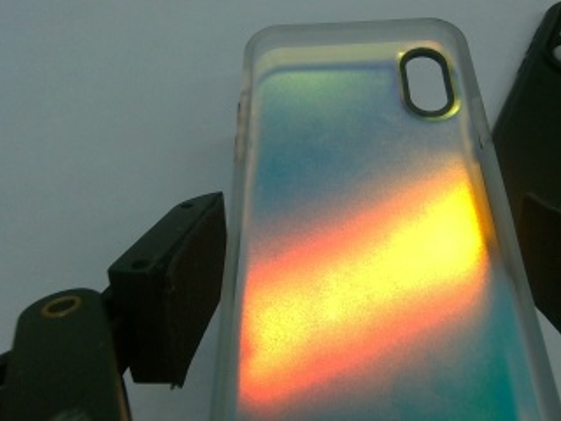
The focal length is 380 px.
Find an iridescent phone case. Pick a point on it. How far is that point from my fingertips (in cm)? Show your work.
Where the fingertips would meet: at (365, 217), depth: about 11.2 cm
Iridescent phone case: at (379, 325), depth: about 7.8 cm
Ahead = object depth - fingertip depth = 7.8 - 11.2 = -3.4 cm
Right of the fingertips: about 0.0 cm
Down from the fingertips: about 2.2 cm
Distance = sqrt(ahead^2 + right^2 + down^2) = sqrt((-3.4)^2 + 0.0^2 + 2.2^2) = 4.0 cm
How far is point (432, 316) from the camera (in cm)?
7.9
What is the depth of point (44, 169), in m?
0.144
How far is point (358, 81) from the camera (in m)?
0.109
